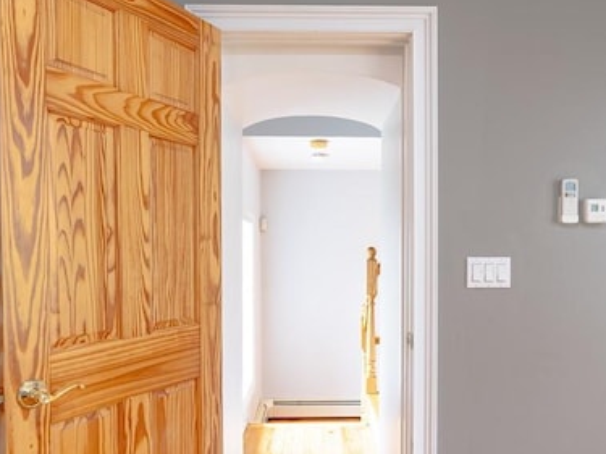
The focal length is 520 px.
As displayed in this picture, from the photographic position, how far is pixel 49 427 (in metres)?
1.31

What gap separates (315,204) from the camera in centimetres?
610

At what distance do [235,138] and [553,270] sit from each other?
162 cm

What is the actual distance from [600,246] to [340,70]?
1223 mm

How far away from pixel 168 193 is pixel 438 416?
1265 mm

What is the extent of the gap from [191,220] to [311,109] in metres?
1.69

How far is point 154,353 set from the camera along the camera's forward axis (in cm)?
161

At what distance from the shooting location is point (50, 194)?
4.44 feet

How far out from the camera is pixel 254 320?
552 centimetres

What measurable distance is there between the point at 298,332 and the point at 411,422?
4.26 metres

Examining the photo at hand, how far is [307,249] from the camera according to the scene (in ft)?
20.1

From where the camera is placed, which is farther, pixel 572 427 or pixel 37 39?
pixel 572 427

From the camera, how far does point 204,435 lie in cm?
178

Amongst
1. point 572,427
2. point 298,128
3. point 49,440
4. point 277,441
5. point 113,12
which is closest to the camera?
point 49,440

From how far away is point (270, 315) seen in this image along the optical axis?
20.1 feet

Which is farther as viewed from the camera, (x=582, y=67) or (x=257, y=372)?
(x=257, y=372)

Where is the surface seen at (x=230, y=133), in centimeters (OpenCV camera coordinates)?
(-34, -44, 253)

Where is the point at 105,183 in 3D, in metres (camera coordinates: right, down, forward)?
(-0.56, -0.12, 1.50)

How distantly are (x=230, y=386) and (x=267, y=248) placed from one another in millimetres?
3735

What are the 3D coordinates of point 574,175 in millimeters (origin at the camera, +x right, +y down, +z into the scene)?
(1016, -190, 1922)

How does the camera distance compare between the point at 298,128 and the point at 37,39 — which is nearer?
the point at 37,39

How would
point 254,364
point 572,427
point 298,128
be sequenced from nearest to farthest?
point 572,427
point 298,128
point 254,364

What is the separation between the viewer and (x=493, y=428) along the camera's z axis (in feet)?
6.23
